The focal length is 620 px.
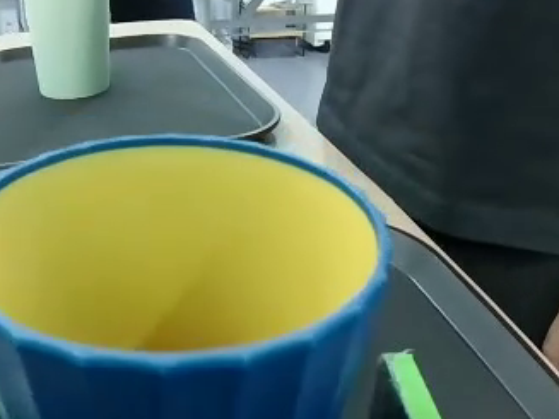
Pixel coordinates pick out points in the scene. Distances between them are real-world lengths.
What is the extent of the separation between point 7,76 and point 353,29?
36.7cm

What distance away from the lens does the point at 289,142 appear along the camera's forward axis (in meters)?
0.454

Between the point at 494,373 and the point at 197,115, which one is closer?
the point at 494,373

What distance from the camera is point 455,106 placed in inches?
14.03

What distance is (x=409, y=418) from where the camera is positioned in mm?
113

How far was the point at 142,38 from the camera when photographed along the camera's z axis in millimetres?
695

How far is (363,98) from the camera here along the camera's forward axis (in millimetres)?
441

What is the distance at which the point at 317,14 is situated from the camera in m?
3.653

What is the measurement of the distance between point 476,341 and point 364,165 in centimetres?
20.1

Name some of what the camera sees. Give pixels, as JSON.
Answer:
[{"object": "mug", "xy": [171, 341]}]

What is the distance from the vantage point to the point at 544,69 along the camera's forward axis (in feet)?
1.041

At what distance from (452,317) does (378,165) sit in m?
0.168

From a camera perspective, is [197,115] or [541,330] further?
[197,115]

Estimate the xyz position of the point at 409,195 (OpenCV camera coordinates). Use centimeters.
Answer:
(8.4, -0.9, 39.7)

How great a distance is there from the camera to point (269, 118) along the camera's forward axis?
47.6 cm

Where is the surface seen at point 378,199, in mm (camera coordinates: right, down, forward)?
(63, -6, 389)

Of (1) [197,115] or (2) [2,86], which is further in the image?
(2) [2,86]
